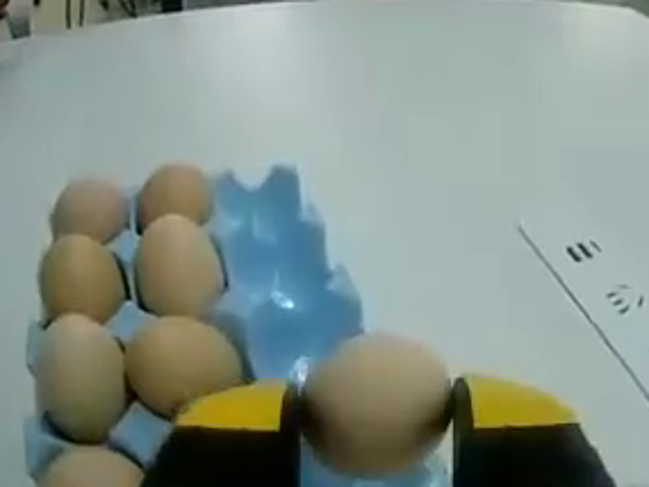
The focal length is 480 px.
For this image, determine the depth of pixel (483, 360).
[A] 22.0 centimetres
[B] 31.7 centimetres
[A]
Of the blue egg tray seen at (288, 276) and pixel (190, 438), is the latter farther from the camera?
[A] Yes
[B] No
[B]
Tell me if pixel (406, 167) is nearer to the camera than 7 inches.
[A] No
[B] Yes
[A]
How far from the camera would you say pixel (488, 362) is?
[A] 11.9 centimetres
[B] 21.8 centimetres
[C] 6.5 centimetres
[B]
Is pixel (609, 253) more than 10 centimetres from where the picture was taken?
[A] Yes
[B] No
[A]
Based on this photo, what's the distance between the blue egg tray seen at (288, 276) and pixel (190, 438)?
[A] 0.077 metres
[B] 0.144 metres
[B]
